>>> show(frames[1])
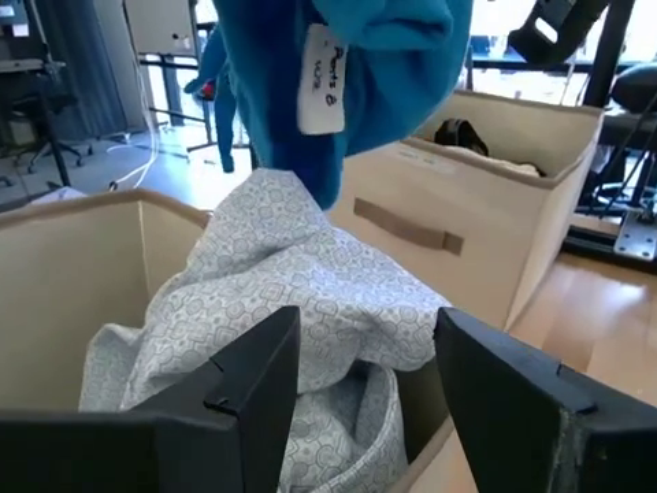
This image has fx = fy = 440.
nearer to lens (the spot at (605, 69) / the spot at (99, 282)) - the spot at (99, 282)
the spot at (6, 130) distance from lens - 3.173 m
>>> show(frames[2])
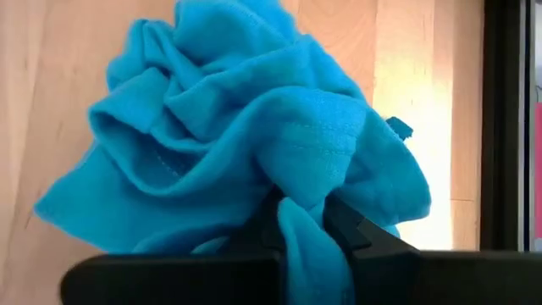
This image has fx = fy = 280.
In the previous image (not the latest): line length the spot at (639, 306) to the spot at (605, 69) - 0.661 m
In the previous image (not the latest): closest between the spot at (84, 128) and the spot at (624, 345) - the spot at (624, 345)
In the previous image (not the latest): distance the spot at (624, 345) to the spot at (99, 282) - 0.578 m
